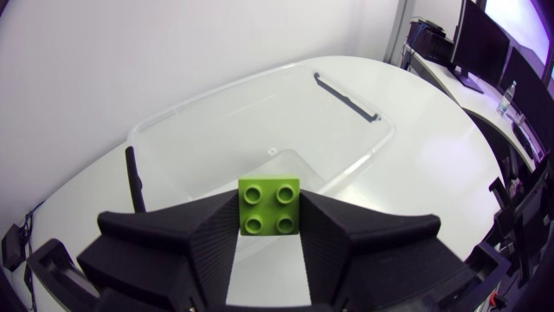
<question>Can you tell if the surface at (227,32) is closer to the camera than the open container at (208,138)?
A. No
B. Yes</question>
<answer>A. No</answer>
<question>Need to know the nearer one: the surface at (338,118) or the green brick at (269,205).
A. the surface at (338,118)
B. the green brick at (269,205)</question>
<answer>B. the green brick at (269,205)</answer>
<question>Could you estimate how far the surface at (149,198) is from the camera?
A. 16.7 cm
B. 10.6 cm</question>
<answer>A. 16.7 cm</answer>
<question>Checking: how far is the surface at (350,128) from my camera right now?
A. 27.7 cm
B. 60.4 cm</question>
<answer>A. 27.7 cm</answer>
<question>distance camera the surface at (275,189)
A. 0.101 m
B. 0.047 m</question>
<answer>A. 0.101 m</answer>
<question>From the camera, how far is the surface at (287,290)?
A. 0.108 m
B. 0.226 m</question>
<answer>B. 0.226 m</answer>
